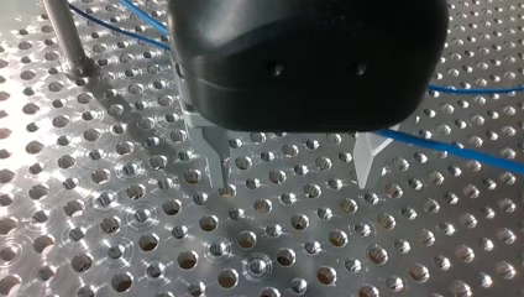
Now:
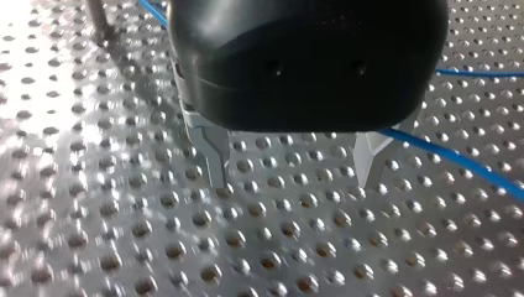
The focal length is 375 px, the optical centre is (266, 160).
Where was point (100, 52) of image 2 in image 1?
[81, 91]
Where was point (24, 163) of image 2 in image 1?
[13, 235]
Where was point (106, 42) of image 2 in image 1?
[86, 79]
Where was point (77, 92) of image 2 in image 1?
[61, 140]
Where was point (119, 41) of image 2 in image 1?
[100, 75]
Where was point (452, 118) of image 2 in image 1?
[463, 124]
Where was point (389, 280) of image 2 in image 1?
out of view
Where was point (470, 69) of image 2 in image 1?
[470, 70]
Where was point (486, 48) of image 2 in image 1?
[481, 45]
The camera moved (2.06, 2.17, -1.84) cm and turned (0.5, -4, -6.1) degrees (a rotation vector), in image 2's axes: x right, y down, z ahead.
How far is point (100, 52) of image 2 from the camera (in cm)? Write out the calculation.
In image 1: (81, 91)
Lens distortion: small
Without the rotation = (81, 91) rotated by (-0.5, 4, 6.1) degrees = (121, 79)
Parallax in y = 79 − 52 = 27 px
Pixels from centre = 79 − 160 = -81 px
Depth = (focal length × move down − pixels from centre × move ahead) ÷ parallax = (375 × 2.17 − (-81) × (-1.84)) ÷ 27 = (813.75 − 149.04) ÷ 27 = 664.71 ÷ 27 = 24.6 cm
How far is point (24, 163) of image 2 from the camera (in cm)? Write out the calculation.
In image 1: (13, 235)
Lens distortion: small
Without the rotation = (13, 235) rotated by (-0.5, 4, 6.1) degrees = (43, 210)
Parallax in y = 210 − 163 = 47 px
Pixels from centre = 210 − 160 = 50 px
Depth = (focal length × move down − pixels from centre × move ahead) ÷ parallax = (375 × 2.17 − 50 × (-1.84)) ÷ 47 = (813.75 − (-92)) ÷ 47 = 905.75 ÷ 47 = 19.3 cm
